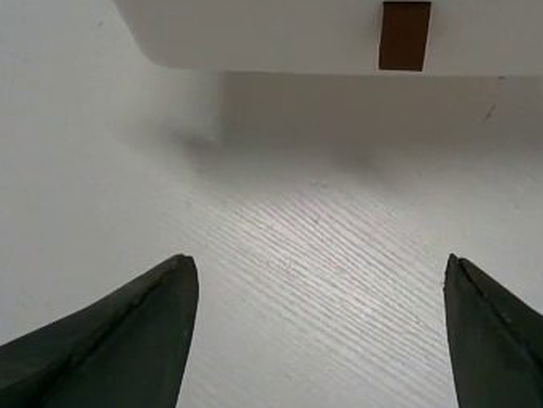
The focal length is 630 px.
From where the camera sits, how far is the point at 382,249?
0.359m

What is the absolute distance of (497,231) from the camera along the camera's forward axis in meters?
0.356

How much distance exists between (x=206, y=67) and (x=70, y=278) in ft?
0.477

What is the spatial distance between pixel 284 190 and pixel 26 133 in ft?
0.543

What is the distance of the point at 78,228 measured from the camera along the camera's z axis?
0.381 metres

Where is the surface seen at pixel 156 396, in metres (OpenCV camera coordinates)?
(-0.022, 0.037, 0.125)

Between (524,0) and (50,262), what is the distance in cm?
29.0

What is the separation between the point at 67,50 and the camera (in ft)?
1.389

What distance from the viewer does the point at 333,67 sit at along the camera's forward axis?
31.2 cm

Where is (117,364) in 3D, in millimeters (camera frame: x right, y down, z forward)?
(-25, 26, 104)

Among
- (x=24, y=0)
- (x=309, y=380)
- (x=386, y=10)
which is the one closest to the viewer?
(x=386, y=10)

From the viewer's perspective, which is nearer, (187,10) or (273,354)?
(187,10)

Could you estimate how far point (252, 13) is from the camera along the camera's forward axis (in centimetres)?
27.7

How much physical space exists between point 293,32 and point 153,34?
0.067 metres

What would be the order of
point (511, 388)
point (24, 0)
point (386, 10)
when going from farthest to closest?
1. point (24, 0)
2. point (386, 10)
3. point (511, 388)

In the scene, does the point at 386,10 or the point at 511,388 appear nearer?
the point at 511,388

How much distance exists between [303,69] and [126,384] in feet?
0.764

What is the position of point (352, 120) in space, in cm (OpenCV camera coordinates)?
(5.1, -5.2, 38.8)

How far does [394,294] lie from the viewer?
35.0 centimetres

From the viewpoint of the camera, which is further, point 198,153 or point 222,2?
point 198,153

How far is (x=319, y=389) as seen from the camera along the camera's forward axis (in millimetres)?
337

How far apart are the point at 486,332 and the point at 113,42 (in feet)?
1.209

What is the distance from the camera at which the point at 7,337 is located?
36.4cm
